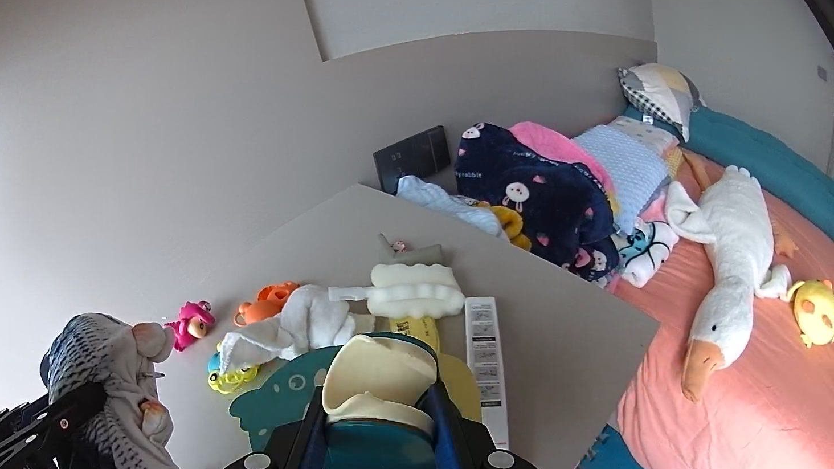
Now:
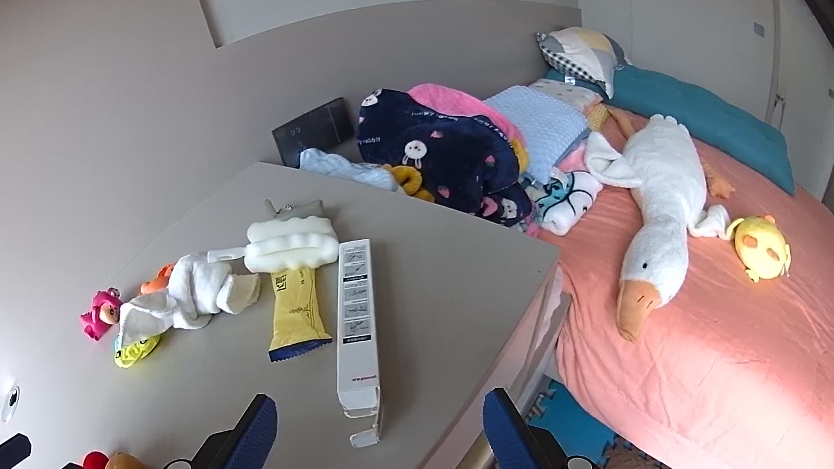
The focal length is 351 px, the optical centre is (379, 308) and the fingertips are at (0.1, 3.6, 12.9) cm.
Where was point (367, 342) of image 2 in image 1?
[498, 408]
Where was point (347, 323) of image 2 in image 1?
[478, 387]
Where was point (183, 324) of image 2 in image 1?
[290, 356]
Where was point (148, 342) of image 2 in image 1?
[251, 370]
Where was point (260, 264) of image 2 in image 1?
[384, 310]
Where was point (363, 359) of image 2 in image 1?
[495, 425]
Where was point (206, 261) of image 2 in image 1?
[327, 299]
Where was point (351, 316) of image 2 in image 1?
[482, 379]
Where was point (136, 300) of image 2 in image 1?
[245, 330]
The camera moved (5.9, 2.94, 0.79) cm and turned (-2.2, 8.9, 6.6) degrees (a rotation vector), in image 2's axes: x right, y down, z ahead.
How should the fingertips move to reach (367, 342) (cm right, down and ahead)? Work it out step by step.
Match in image 1: (498, 408)
Lens distortion: too large to triangulate
Depth ≈ 22.4 cm
Right of the camera = (x - centre x) · depth / focal length = (367 - 379) · 22.4 / 351 = -0.8 cm
Down from the camera = (y - centre y) · depth / focal length = (342 - 308) · 22.4 / 351 = 2.2 cm
Offset = (right, down, depth) - fingertips = (-0.8, 2.2, 22.4) - (0.1, 3.6, 12.9) = (-0.9, -1.4, 9.5) cm
Between the fingers? no
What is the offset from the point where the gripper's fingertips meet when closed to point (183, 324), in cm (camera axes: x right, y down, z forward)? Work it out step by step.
Match in image 1: (290, 356)
Lens distortion: too large to triangulate
Depth ≈ 27.7 cm
Right of the camera ≈ -17.5 cm
Down from the camera ≈ 1.5 cm
Offset = (right, down, depth) - fingertips = (-17.5, 1.5, 27.7) - (0.1, 3.6, 12.9) = (-17.6, -2.1, 14.8) cm
Between the fingers? no
